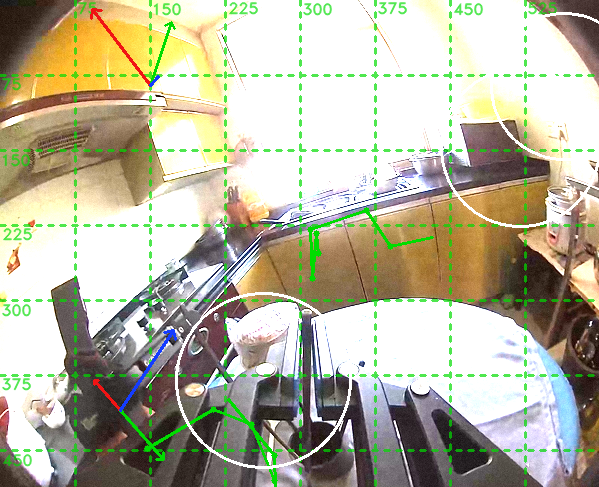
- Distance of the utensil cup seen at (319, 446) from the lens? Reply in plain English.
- I'd say 10.4 inches.
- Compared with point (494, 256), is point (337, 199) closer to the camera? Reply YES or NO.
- NO
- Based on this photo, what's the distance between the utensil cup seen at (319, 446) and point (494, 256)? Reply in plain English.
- 48.8 inches or so.
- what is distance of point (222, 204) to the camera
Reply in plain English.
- I'd say 67.1 inches.
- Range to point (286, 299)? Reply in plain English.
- Somewhere near 50.7 inches.
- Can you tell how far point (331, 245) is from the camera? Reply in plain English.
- Point (331, 245) sits about 44.0 inches away.
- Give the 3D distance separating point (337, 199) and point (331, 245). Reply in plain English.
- Somewhere around 14.5 inches.
